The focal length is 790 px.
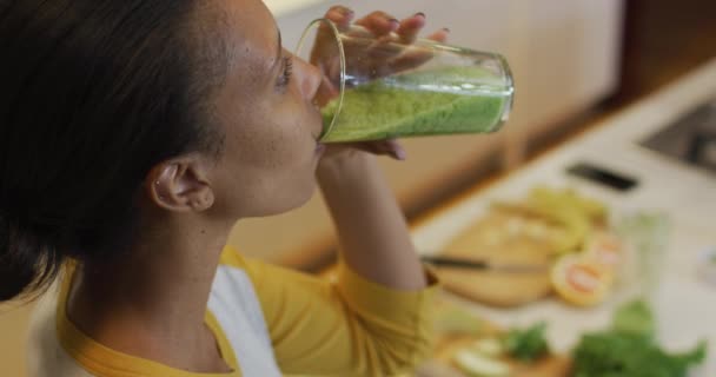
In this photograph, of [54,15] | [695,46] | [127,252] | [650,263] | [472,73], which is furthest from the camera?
[695,46]

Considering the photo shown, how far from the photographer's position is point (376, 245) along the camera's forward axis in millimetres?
938

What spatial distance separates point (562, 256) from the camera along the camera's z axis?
132 centimetres

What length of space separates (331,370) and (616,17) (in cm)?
171

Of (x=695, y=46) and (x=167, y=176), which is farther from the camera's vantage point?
(x=695, y=46)

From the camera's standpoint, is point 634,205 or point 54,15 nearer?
point 54,15

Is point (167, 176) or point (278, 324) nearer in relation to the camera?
point (167, 176)

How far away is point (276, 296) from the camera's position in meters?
0.91

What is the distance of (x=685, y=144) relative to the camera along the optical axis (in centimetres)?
162

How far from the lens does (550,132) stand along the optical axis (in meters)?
2.20

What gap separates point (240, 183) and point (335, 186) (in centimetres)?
28

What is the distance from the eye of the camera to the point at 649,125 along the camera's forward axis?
1721 mm

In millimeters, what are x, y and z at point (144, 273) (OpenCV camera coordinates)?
(-181, 72, 669)

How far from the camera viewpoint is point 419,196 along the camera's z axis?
73.4 inches

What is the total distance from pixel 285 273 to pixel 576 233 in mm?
613

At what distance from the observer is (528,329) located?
3.78 feet

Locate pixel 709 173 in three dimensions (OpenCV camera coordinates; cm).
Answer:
(68, -3, 153)

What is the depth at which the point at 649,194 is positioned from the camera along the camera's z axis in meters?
1.49

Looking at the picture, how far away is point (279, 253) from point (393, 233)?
633 mm

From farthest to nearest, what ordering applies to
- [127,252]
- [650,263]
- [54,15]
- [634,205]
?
[634,205]
[650,263]
[127,252]
[54,15]

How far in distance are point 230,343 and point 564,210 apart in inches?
31.7

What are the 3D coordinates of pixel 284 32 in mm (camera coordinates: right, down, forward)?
(-123, -261, 1321)

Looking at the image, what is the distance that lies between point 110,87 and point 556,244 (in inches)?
38.0
